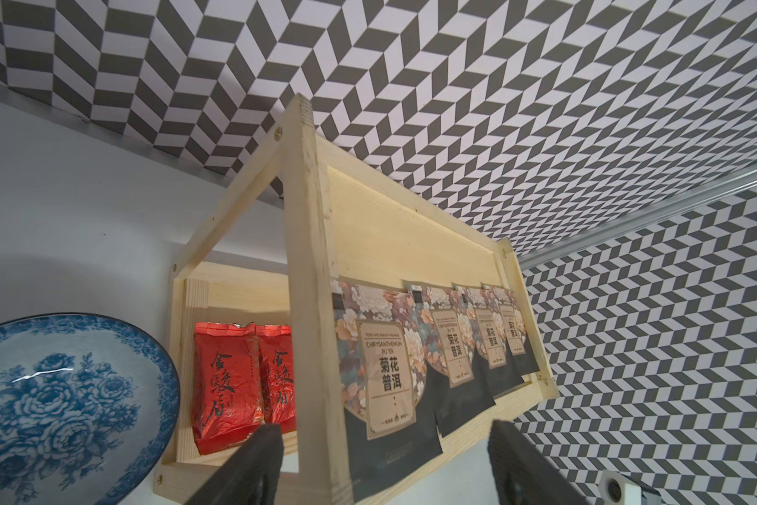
**how far ahead along the gripper direction is the blue-patterned bowl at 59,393**
8.1 centimetres.

**Determine whether the red tea bag at 227,404 is positioned to the right of the gripper in the frame. Reply YES or NO.**
NO.

**Which direction and how far sideways to align the fingertips with the blue-patterned bowl?**
22.1 centimetres to the left.

**How much more forward travel do the fingers need to be level with the red tea bag at 227,404?**
12.1 centimetres.

